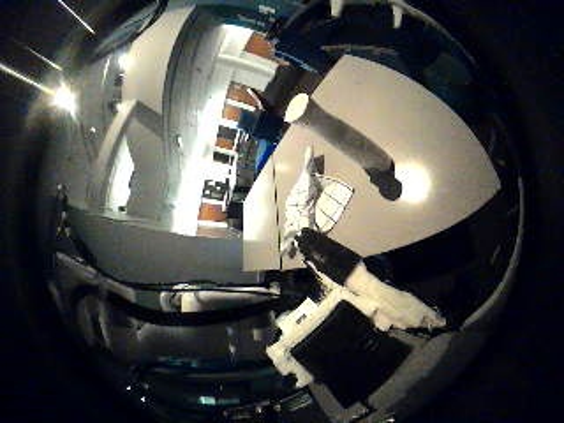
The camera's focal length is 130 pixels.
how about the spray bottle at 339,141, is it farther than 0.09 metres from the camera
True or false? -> true
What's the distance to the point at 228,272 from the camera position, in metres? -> The camera is 2.182 metres from the point at 228,272.
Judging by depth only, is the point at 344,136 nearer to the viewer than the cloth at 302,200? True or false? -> true
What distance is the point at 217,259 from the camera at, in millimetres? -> That's 2123 millimetres.
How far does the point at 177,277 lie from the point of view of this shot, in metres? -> 1.699 metres.
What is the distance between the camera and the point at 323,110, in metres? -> 0.177 metres or so.
